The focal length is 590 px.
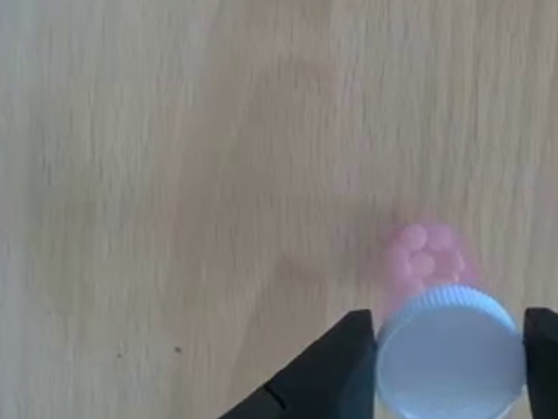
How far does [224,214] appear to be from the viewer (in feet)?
0.506

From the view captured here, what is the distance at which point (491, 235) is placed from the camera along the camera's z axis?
159 millimetres

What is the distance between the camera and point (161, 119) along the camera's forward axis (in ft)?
0.494

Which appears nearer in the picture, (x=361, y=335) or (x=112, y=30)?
(x=361, y=335)

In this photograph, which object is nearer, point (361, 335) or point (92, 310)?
point (361, 335)

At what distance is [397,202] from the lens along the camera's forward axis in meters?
0.156

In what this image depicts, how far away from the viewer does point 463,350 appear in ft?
0.314

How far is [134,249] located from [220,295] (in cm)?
2.3

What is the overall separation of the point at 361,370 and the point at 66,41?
107 millimetres

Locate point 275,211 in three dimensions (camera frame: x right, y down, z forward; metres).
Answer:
(0.000, 0.001, 0.155)

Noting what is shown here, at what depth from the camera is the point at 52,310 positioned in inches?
6.10

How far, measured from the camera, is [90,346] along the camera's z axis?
157 millimetres

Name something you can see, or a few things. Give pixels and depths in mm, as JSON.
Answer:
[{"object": "pink bottle", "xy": [434, 350], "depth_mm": 96}]

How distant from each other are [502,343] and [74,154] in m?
0.107

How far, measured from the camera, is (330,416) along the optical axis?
66mm

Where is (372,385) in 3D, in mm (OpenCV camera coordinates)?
(15, 28, 93)

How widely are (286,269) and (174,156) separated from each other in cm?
3.9
